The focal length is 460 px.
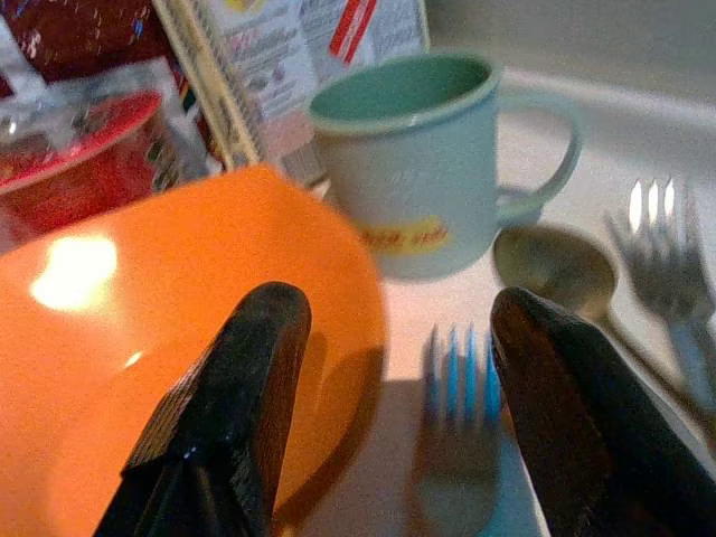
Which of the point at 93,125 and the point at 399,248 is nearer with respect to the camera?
the point at 399,248

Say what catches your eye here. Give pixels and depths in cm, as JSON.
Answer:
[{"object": "fork", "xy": [459, 369], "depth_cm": 16.6}, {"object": "orange bowl", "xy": [168, 336], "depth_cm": 20.2}, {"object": "pale green mug", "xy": [414, 167], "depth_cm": 17.1}, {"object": "spoon", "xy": [555, 263], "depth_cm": 19.3}]

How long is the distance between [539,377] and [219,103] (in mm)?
256

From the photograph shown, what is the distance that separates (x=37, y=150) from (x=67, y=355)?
140 millimetres

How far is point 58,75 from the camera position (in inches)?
10.92

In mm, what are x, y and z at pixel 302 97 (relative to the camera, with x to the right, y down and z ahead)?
(-35, -99, 265)

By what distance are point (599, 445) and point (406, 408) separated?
104 millimetres

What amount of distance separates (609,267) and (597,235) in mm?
23

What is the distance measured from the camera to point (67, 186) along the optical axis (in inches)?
8.23

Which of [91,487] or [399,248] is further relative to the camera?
[399,248]

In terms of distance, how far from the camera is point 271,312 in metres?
0.085

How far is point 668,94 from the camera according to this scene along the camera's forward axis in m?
0.218

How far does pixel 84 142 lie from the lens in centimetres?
22.3

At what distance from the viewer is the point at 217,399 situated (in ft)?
0.212

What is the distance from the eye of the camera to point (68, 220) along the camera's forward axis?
0.702 feet

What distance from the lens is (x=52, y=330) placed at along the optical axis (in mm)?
186

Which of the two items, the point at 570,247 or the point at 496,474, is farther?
the point at 570,247

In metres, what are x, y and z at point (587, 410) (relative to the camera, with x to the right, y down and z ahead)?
(0.031, 0.020, 0.063)
